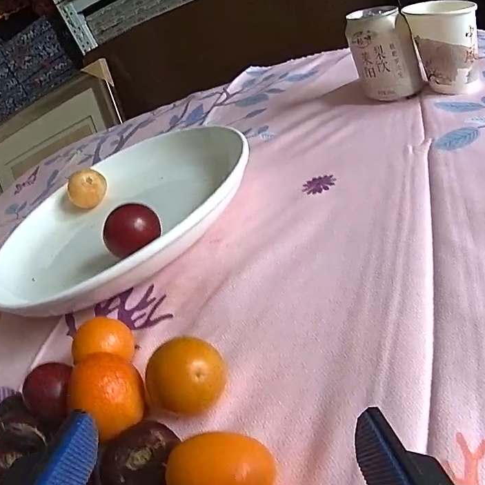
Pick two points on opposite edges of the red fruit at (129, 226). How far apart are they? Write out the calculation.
Physical size: about 4.1 cm
Endpoints: (104, 243), (153, 212)
Size in pixels = sqrt((153 - 104)^2 + (243 - 212)^2) = 58 px
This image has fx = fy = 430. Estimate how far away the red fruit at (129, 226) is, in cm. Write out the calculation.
Distance from the camera = focal length * physical size / size in pixels = 430 * 4.1 / 58 = 30.4 cm
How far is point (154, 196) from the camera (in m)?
0.380
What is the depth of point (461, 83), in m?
0.311
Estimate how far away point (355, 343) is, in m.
0.189
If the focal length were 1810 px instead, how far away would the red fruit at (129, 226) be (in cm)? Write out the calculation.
Distance from the camera = focal length * physical size / size in pixels = 1810 * 4.1 / 58 = 127.9 cm
